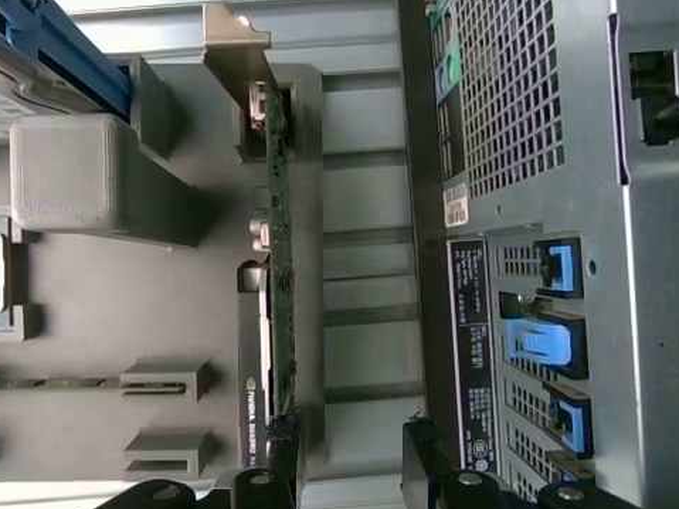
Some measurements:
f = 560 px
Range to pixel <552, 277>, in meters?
0.154 m
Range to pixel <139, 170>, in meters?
0.158 m
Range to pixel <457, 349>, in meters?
0.269 m
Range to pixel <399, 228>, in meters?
0.287 m
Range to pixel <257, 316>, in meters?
0.203 m
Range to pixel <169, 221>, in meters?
0.215 m
